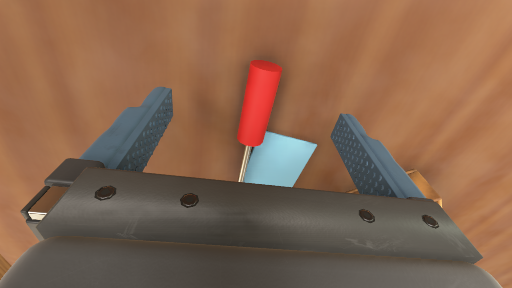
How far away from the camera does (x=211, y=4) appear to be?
13.7 cm

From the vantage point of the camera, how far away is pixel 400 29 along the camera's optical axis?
0.486 ft

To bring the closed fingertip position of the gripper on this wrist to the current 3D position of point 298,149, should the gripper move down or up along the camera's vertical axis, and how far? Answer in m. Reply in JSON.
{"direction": "down", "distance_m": 0.025}

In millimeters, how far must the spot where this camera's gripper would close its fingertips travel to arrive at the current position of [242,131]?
24

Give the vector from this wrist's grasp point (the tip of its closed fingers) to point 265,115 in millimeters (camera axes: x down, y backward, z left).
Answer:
(0, -10, -6)

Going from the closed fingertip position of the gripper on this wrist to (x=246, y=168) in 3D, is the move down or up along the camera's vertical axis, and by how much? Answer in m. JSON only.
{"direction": "down", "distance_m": 0.042}

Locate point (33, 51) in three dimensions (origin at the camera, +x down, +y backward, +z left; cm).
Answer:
(-6.2, -15.0, 14.9)

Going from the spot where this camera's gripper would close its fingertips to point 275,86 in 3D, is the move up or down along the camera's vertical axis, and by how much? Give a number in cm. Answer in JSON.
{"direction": "up", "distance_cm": 1.8}

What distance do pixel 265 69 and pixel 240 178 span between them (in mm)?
104

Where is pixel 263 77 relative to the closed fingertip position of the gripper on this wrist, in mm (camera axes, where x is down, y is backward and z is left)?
(-22, 9, -4)

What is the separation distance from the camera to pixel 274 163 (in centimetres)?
21.1

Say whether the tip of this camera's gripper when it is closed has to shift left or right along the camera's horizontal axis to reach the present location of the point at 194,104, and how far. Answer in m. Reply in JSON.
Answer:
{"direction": "left", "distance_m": 0.049}

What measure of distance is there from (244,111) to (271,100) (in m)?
0.02

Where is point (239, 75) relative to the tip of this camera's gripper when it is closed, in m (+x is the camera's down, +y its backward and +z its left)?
(-0.030, -0.012, 0.013)

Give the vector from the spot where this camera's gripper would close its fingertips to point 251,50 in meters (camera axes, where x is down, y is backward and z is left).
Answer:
(-0.044, -0.002, 0.004)

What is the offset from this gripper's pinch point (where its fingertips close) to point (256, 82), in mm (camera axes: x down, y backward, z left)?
(-20, 5, 1)

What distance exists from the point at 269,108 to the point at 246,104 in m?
0.02

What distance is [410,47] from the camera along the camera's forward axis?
155 millimetres

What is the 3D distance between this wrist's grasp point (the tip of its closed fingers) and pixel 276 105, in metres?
0.03

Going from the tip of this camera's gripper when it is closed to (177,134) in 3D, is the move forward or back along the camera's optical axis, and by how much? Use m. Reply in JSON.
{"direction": "forward", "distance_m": 0.041}
